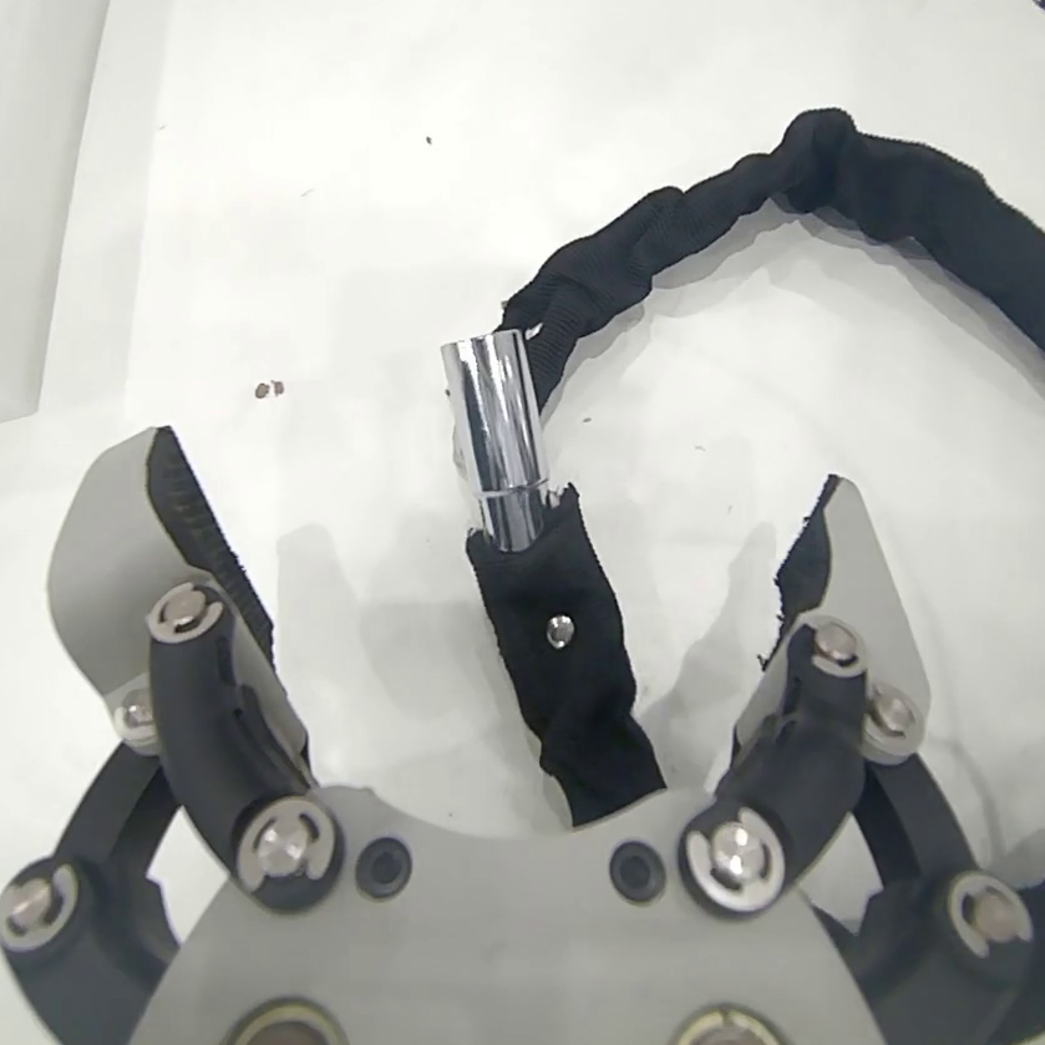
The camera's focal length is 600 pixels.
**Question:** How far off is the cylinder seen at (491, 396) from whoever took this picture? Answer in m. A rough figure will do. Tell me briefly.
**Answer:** The distance from the camera to the cylinder seen at (491, 396) is 0.13 metres.

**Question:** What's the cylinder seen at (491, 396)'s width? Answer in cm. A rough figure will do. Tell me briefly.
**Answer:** The real width of the cylinder seen at (491, 396) is roughly 2 centimetres.

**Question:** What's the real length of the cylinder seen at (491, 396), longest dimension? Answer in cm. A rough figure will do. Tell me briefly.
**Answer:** The longest measurement of the cylinder seen at (491, 396) is around 5 centimetres.

